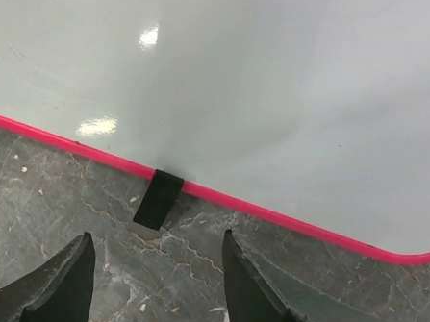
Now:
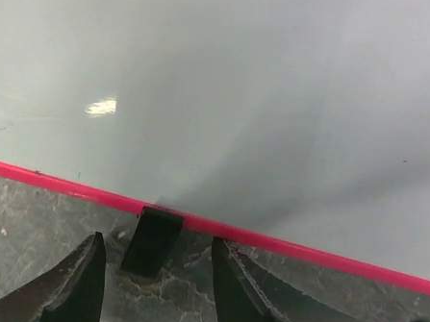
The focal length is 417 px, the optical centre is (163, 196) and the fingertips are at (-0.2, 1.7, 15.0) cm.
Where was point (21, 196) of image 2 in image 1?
[57, 165]
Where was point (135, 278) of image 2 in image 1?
[141, 233]
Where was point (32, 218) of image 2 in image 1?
[64, 182]
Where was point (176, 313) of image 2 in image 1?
[171, 264]
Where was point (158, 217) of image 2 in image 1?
[162, 185]
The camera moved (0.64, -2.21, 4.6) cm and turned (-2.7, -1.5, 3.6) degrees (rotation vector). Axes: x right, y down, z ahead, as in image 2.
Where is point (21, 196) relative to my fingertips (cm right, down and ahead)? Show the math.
Match in image 1: (57, 165)
Lens distortion: small
With the camera's turn undone = (57, 165) rotated by (2.7, 1.5, -3.6) degrees = (66, 152)
Shift in x = 66 − 21 = 45 px
Pixels from centre = 66 − 163 = -97 px
Depth = (focal length × move right − pixels from centre × move ahead) / shift = (417 × 0.64 − (-97) × 4.6) / 45 = (266.88 − (-446.2)) / 45 = 713.08 / 45 = 15.8 cm
Right of the camera = (x − centre x) × depth / focal length = (21 − 163) × 15.8 / 417 = -5.4 cm
Down from the camera = (y − centre y) × depth / focal length = (196 − 196) × 15.8 / 417 = 0.0 cm
Offset = (right, down, depth) − fingertips = (-5.4, 0.0, 15.8) − (-0.2, 1.7, 15.0) = (-5.2, -1.7, 0.8) cm
Between the fingers? no
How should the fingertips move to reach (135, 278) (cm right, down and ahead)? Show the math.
Match in image 1: (141, 233)
Lens distortion: small
With the camera's turn undone = (141, 233) rotated by (2.7, 1.5, -3.6) degrees = (154, 214)
Shift in y = 214 − 278 = -64 px
Pixels from centre = 214 − 196 = 18 px
Depth = (focal length × move down − pixels from centre × move ahead) / shift = (417 × (-2.21) − 18 × 4.6) / (-64) = (-921.57 − 82.8) / (-64) = -1004.37 / (-64) = 15.7 cm
Right of the camera = (x − centre x) × depth / focal length = (135 − 163) × 15.7 / 417 = -1.1 cm
Down from the camera = (y − centre y) × depth / focal length = (278 − 196) × 15.7 / 417 = 3.1 cm
Offset = (right, down, depth) − fingertips = (-1.1, 3.1, 15.7) − (-0.2, 1.7, 15.0) = (-0.9, 1.4, 0.7) cm
Between the fingers? maybe
